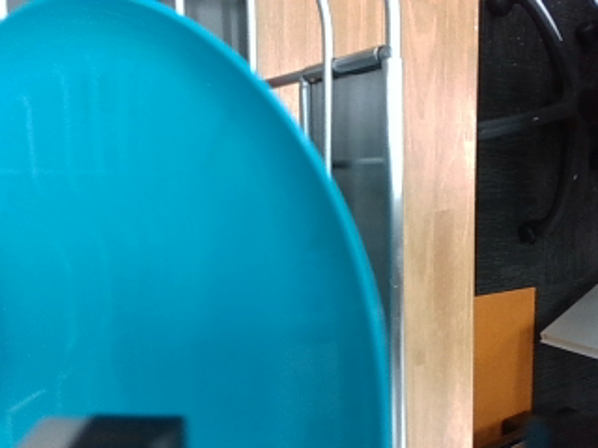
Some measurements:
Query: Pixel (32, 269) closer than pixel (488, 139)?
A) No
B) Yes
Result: B)
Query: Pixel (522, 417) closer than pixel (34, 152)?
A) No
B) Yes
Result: A)
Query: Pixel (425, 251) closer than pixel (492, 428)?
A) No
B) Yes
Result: B)
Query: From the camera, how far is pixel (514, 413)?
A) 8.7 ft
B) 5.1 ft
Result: B)
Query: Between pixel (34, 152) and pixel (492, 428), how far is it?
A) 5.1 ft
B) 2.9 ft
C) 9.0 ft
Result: A)
